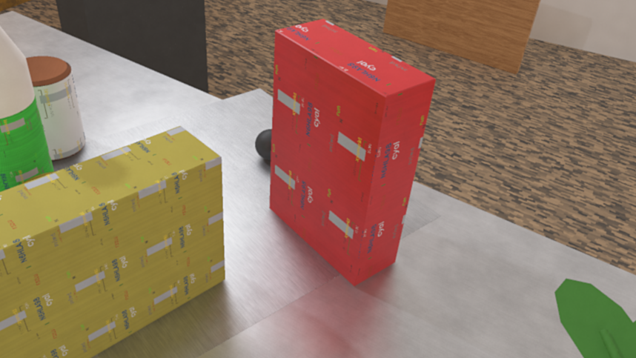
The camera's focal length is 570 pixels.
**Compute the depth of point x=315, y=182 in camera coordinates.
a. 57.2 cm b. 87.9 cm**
a

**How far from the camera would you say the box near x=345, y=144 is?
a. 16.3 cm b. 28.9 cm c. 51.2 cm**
c

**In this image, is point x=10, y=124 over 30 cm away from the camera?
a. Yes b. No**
a

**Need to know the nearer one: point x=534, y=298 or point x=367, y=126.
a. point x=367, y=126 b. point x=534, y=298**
a

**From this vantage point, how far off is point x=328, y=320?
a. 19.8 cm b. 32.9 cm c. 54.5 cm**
c

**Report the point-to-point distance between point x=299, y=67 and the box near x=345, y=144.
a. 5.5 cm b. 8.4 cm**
b

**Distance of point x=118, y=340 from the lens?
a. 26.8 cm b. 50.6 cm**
b

